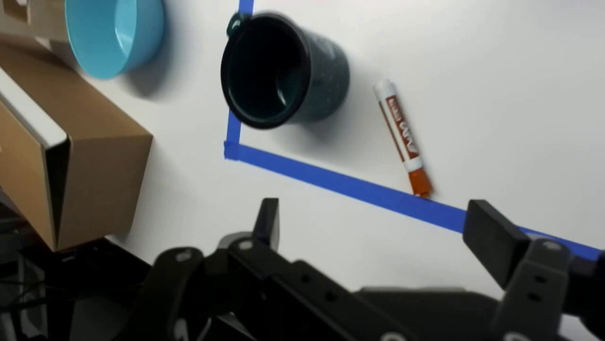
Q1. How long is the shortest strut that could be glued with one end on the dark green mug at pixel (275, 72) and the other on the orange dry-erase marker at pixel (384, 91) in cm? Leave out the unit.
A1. 3

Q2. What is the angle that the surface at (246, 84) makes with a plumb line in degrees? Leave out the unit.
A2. 4

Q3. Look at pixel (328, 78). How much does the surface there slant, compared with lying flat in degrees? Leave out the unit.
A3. 86

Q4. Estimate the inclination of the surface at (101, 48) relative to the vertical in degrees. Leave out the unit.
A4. 19

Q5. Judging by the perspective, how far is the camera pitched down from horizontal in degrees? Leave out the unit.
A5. 56

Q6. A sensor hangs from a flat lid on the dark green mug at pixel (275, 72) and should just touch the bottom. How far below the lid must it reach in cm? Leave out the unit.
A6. 8

